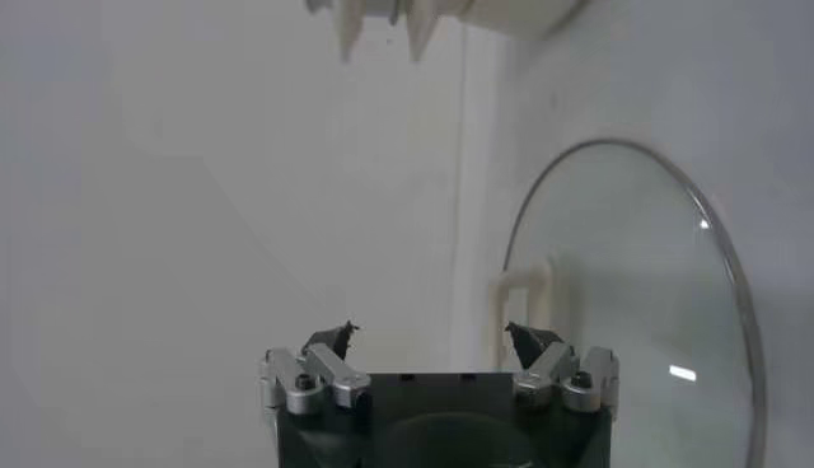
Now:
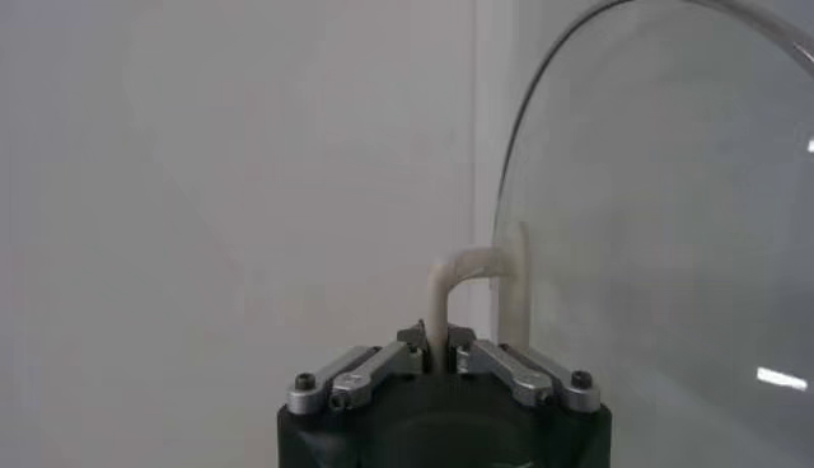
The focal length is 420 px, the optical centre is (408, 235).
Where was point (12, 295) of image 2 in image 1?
[43, 295]
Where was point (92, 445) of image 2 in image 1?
[98, 436]
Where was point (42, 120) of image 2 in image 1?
[89, 145]
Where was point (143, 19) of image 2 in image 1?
[185, 69]
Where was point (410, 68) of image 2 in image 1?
[403, 125]
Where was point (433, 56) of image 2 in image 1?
[422, 117]
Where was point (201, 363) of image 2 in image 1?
[206, 365]
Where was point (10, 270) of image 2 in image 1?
[44, 273]
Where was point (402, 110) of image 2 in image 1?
[395, 158]
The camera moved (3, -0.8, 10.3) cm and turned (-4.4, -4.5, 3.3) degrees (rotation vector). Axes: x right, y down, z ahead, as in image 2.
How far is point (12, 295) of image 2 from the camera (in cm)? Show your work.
Match in image 1: (43, 295)
Lens distortion: small
With the camera's turn undone = (43, 295) rotated by (4.4, 4.5, -3.3) degrees = (103, 278)
Disparity in x = 103 - 12 = 91 px
Pixels from centre = 103 - 408 = -305 px
Depth = (focal length * move right - pixels from centre * move ahead) / disparity = (420 * 3 - (-305) * 10.3) / 91 = (1260 - (-3141.5)) / 91 = 4401.5 / 91 = 48.4 cm
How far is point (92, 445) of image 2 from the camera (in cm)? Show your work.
Match in image 1: (98, 436)
Lens distortion: small
With the camera's turn undone = (98, 436) rotated by (4.4, 4.5, -3.3) degrees = (165, 404)
Disparity in x = 165 - 92 = 73 px
Pixels from centre = 165 - 408 = -243 px
Depth = (focal length * move right - pixels from centre * move ahead) / disparity = (420 * 3 - (-243) * 10.3) / 73 = (1260 - (-2502.9)) / 73 = 3762.9 / 73 = 51.5 cm
